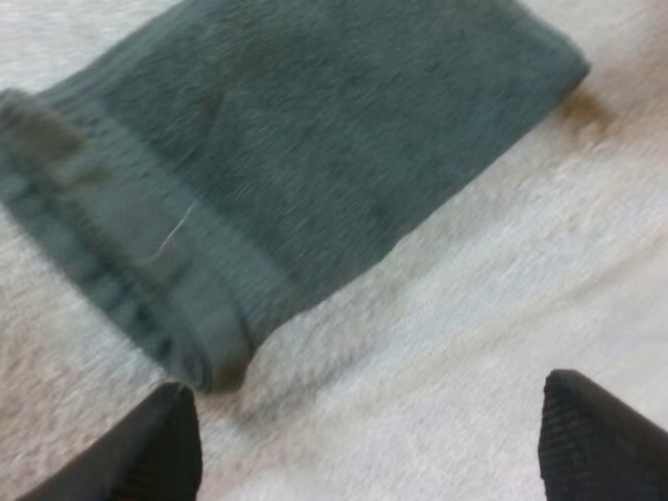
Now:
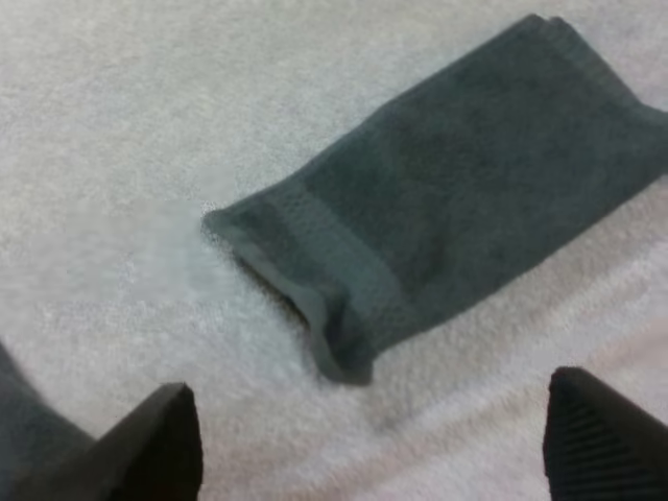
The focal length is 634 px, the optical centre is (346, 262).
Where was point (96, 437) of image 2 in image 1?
out of view
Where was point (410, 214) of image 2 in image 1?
[262, 153]
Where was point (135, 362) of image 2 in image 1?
out of view
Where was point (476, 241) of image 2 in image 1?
[349, 191]
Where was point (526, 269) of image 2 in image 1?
[409, 227]
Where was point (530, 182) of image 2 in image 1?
[412, 111]
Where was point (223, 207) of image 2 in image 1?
out of view
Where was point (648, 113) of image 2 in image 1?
[538, 26]
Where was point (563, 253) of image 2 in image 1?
[449, 204]
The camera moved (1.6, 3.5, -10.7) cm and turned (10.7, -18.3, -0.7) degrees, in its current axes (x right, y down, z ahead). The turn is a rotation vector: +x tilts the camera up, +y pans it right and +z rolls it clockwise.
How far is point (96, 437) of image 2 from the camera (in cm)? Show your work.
In image 1: out of view, so can't triangulate
Depth by eye ≈ 34.0 cm
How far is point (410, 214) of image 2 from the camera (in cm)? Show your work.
In image 1: (262, 153)
Lens distortion: small
Corrected for the turn = (262, 153) rotated by (-10.7, 18.3, 0.7) degrees = (467, 273)
Shift in y = 273 - 214 = 59 px
Pixels from centre = 273 - 262 = 11 px
Depth = (focal length · move down - pixels from centre · move ahead) / shift = (634 · 3.5 - 11 · (-10.7)) / 59 = (2219 - (-117.7)) / 59 = 2336.7 / 59 = 39.6 cm
